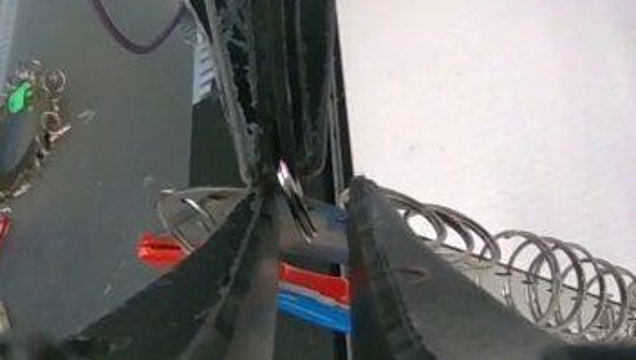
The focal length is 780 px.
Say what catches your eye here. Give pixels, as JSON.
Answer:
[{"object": "small metal ring", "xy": [291, 189]}]

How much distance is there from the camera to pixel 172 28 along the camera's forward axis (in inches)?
26.37

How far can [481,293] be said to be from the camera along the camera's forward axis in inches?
3.62

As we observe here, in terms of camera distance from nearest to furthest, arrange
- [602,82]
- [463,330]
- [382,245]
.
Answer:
[463,330] < [382,245] < [602,82]

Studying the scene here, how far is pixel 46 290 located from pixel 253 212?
0.612m

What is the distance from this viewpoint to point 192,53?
64.3cm

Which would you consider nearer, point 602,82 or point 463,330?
point 463,330

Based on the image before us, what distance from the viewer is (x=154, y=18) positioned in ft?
2.304

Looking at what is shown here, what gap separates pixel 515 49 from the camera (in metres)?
0.432

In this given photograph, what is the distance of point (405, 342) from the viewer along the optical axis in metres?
0.077

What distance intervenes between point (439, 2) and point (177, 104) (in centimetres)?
25.0

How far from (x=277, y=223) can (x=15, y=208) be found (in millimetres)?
705

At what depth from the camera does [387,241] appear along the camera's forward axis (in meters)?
0.109

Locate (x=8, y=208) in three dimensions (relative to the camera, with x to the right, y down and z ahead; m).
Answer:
(-0.307, 0.028, 0.776)

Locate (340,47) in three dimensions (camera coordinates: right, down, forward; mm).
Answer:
(16, -91, 530)

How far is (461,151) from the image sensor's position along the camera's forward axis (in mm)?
437

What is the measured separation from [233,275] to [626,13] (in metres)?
0.353
